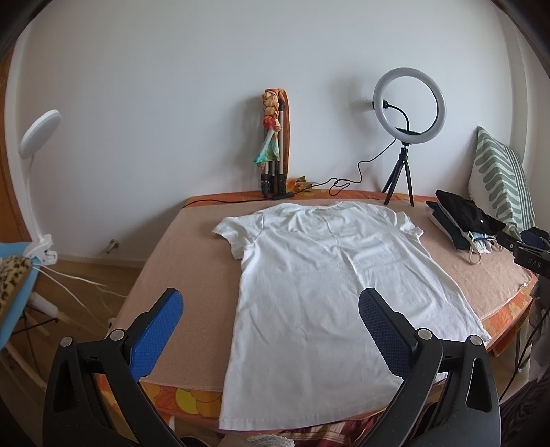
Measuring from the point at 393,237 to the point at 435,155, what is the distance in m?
0.50

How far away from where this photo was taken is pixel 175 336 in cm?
24.2

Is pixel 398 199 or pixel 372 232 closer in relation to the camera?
pixel 372 232

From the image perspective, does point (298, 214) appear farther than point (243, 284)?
Yes

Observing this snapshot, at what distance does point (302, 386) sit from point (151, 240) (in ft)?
2.53

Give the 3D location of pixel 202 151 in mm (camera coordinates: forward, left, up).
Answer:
(595, 212, 236)

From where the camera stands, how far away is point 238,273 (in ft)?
1.16

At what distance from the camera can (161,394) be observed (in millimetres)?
167

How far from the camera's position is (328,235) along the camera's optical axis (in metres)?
0.43

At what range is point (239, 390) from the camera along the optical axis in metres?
0.18

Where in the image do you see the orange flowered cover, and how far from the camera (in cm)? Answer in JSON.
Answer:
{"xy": [186, 399], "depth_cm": 16.8}

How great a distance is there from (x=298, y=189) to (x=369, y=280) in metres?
0.39

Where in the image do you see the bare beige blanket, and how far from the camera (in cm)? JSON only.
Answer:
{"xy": [193, 261], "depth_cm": 37.8}

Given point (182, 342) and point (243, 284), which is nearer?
point (182, 342)

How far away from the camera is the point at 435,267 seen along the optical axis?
32.4cm

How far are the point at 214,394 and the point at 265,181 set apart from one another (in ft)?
1.74

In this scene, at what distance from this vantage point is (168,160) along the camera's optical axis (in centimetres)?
59.9

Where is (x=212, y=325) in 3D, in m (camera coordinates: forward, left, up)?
(0.263, 0.081, -0.133)

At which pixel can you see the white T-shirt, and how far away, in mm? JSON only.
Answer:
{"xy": [309, 275], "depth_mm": 338}

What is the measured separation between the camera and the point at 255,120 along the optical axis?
0.56 metres

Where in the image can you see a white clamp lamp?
[38, 134]
